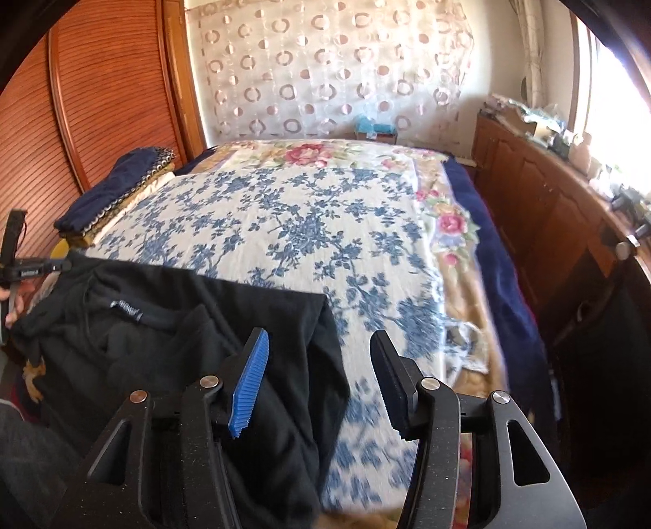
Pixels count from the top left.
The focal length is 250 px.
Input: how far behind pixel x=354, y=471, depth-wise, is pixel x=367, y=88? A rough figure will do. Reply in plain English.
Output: Just about 145 cm.
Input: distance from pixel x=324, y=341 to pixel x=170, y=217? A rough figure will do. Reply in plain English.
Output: I'd say 35 cm.
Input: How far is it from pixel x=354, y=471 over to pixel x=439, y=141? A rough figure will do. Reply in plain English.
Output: Somewhere around 223 cm.
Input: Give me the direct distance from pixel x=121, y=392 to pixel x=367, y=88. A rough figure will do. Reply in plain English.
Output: Roughly 218 cm in a straight line.
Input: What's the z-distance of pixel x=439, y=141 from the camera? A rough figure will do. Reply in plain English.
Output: Close to 172 cm.
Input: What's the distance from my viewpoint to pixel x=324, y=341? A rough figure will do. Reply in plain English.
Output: That's 19 cm.
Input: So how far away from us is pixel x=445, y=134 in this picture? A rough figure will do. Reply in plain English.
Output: Close to 166 cm.
